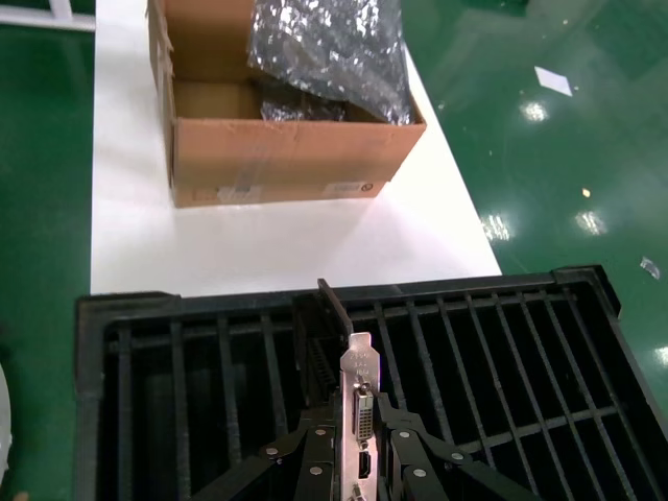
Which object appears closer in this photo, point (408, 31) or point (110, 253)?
point (110, 253)

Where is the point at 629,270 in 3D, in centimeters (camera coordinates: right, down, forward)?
(141.9, 8.5, 195.6)

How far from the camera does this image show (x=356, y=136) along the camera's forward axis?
499 mm

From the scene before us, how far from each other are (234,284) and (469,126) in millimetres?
1857

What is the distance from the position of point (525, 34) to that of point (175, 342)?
312.8cm

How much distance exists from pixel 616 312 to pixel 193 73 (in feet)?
2.21

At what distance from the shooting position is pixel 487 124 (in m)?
2.11

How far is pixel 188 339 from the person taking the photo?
0.35 metres

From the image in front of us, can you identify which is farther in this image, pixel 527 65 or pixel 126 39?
pixel 527 65

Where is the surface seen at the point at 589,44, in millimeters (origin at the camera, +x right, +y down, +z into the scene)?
(1844, -1523, 2947)

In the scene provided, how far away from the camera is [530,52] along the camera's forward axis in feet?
8.53

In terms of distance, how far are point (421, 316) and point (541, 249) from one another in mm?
1605

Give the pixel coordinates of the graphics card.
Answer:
(359, 419)

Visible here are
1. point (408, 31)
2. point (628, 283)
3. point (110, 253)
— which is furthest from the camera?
point (408, 31)

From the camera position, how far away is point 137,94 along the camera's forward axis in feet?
1.99

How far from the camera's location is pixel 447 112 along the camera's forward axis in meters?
2.05

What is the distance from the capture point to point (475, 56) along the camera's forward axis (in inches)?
93.44

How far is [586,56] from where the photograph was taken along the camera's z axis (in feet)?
9.31
